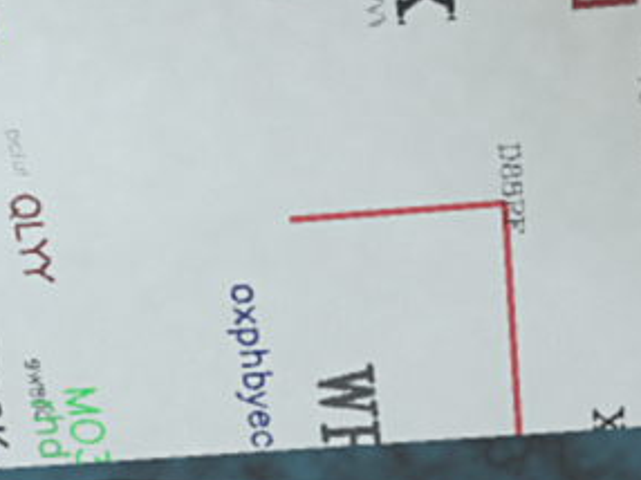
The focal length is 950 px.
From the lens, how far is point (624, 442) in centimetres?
24.2

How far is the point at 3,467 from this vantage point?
259 mm

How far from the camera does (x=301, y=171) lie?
0.224 meters

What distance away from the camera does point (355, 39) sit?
21.2 centimetres

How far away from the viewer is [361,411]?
0.245 metres

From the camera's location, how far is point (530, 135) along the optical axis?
216 millimetres

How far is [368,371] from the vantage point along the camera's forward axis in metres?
0.241

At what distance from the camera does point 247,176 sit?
22.6 cm

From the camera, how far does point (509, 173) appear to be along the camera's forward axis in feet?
0.721
